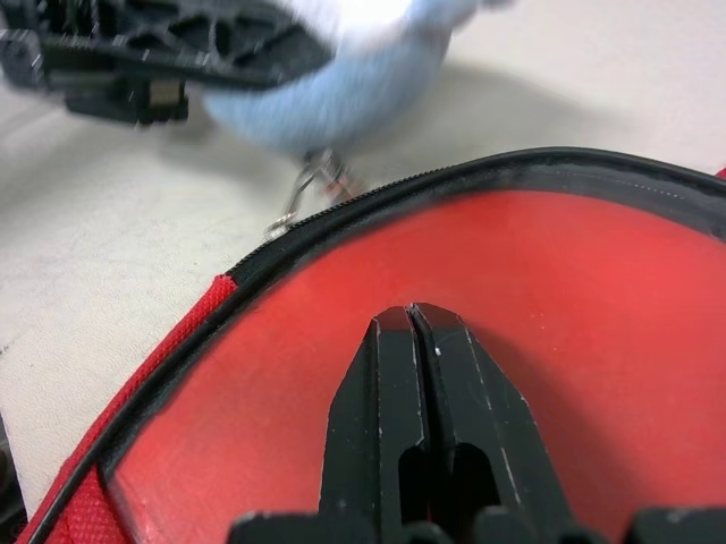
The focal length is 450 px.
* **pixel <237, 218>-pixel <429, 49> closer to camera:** Pixel <429, 49>.
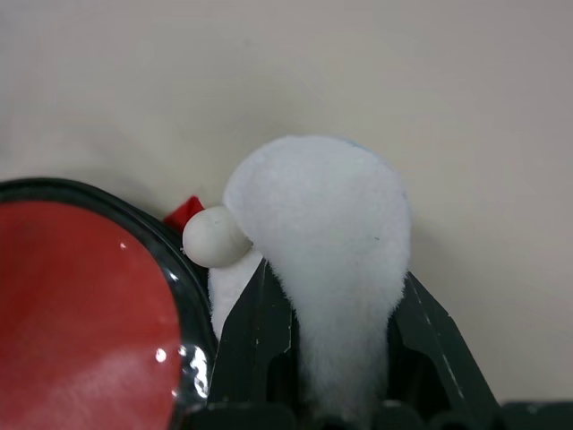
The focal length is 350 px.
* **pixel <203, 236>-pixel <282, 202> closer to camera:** Pixel <282, 202>.
